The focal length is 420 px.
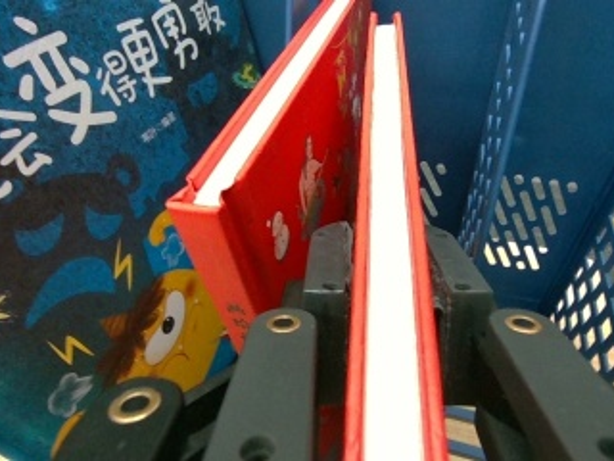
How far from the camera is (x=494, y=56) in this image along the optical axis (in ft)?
0.693

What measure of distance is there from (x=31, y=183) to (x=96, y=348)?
0.069 m

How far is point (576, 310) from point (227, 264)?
260mm

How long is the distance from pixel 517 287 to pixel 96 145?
30.2 centimetres

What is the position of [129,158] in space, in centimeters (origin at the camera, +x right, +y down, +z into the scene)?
(-7.3, -3.0, 17.8)

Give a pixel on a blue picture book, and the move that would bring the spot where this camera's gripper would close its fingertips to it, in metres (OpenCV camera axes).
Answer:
[54,183], offset (-0.106, -0.023, 0.040)

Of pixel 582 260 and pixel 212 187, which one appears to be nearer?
pixel 212 187

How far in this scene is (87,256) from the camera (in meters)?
0.166

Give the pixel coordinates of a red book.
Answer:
[392,239]

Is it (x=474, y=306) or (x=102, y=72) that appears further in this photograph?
(x=102, y=72)

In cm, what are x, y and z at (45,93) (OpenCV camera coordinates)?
(-8.7, -4.6, 14.6)

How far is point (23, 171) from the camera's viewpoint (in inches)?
5.59

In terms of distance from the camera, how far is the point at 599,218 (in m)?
0.243

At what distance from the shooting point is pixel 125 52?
17.2 centimetres

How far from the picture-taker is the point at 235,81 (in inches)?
9.29

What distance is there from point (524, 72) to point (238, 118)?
0.098 m

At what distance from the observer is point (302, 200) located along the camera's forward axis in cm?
10.6

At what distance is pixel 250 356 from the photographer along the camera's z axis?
62 millimetres

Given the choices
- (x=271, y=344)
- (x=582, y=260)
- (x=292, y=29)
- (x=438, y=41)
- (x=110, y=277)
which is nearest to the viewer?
(x=271, y=344)
